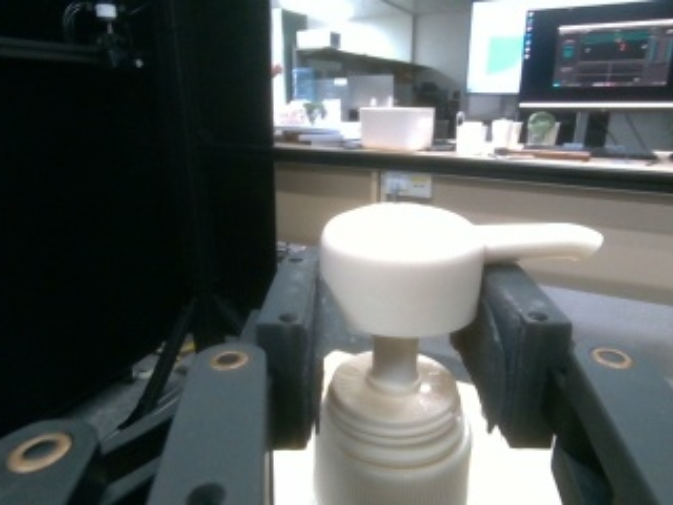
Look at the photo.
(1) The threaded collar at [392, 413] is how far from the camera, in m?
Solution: 0.082 meters
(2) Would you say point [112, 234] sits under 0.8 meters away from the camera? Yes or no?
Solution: no
